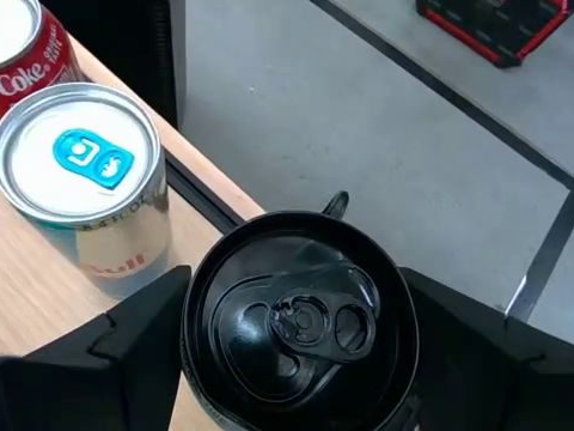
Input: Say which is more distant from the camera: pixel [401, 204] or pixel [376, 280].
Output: pixel [401, 204]
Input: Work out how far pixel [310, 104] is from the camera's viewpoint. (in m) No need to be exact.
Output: 1.4 m
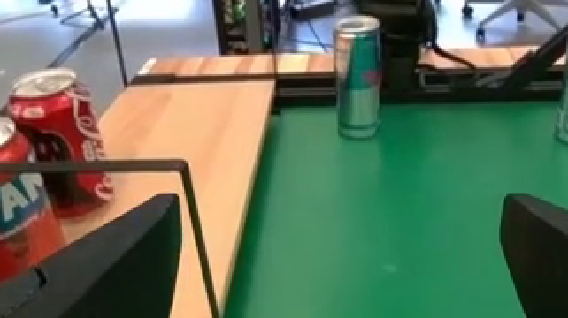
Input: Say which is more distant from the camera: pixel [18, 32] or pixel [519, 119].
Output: pixel [18, 32]
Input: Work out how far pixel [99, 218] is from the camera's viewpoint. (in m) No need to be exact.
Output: 0.5 m
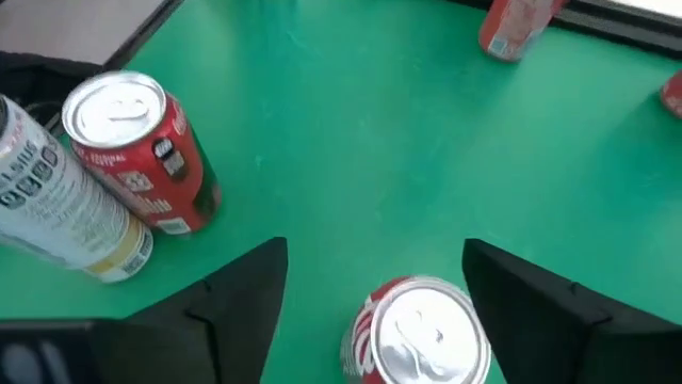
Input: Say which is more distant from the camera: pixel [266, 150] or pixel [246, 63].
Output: pixel [246, 63]
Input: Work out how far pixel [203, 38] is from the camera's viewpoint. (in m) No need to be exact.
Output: 0.4 m
